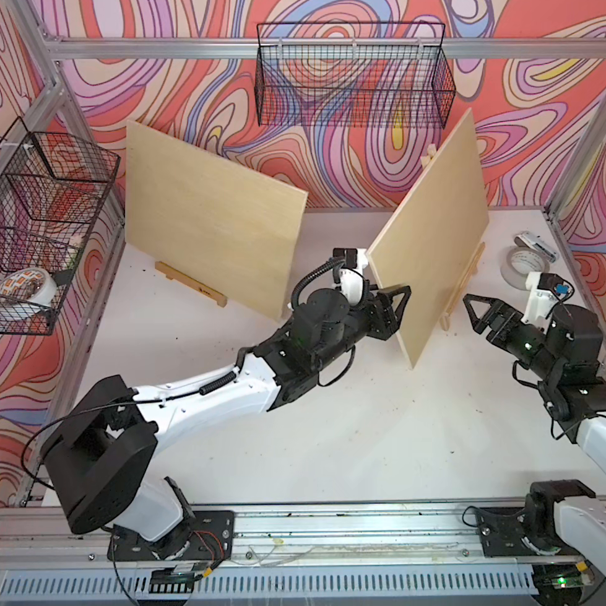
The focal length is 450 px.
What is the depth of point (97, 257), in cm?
114.8
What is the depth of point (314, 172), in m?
1.177
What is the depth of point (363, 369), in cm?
93.5
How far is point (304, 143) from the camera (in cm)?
111.5
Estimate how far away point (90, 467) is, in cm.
44.6
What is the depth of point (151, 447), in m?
0.426
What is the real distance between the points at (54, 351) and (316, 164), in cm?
73.9
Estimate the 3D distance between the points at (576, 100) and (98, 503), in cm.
114.3
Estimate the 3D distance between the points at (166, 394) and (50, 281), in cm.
38.7
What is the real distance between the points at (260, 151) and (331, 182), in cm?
20.3
